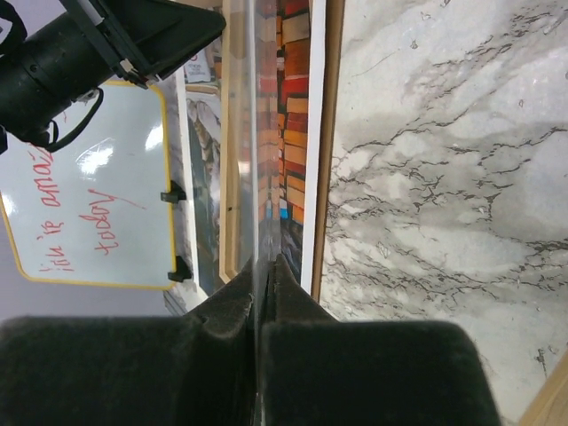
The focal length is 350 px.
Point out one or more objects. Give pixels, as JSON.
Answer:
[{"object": "clear pane", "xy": [257, 133]}]

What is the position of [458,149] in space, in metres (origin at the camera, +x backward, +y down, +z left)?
(-0.176, -0.034, -0.087)

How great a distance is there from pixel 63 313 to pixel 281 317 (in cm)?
84.6

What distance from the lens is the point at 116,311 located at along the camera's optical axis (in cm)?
80.8

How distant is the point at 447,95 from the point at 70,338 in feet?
0.621

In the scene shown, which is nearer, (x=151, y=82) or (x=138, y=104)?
(x=151, y=82)

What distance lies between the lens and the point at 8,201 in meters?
0.553

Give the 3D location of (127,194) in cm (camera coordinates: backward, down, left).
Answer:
(-55.2, -3.3, 25.4)

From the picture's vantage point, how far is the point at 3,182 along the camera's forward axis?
0.541 meters

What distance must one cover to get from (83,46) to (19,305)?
652 millimetres

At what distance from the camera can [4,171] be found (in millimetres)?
534

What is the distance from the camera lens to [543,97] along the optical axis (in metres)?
0.142

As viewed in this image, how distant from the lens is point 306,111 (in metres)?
0.261

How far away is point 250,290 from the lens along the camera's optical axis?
10.0cm

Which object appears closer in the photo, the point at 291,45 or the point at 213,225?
the point at 291,45

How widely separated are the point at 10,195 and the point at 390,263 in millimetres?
606

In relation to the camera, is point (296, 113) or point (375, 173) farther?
point (296, 113)

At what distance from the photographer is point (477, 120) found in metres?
0.165
